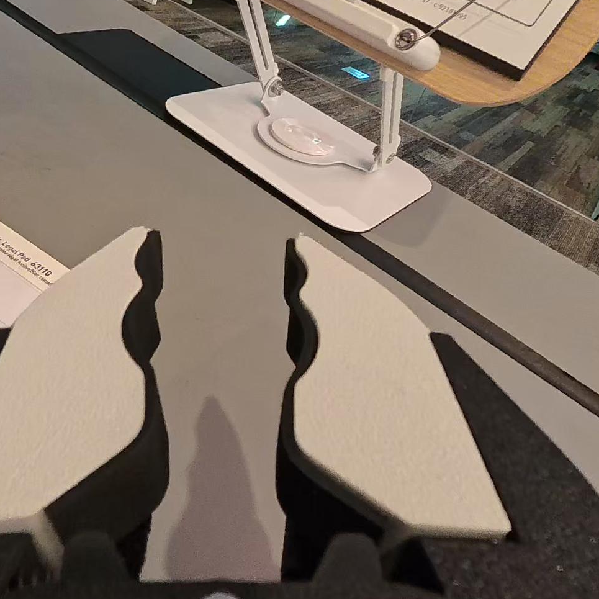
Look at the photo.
Input: please estimate depth for the spot at pixel (343,396)
Measure in cm.
Output: Around 8.1 centimetres.
Input: distance from camera to the spot at pixel (546,193)? Measure in cm.
Output: Around 261.7 centimetres.
Input: please estimate depth for the spot at pixel (337,20)
Measure in cm.
Output: Around 30.0 centimetres.
Input: Depth reading at the spot at pixel (138,573)? Measure in cm.
Output: Around 17.5 centimetres.
Input: is the spot at pixel (46,72) closer than 62 centimetres to the camera
Reply YES or NO.
Output: YES.
Input: If you stretched a string from the spot at pixel (56,41) straight to the spot at pixel (146,66), how long would it be? Measure in cm.
Output: Around 9.3 centimetres.
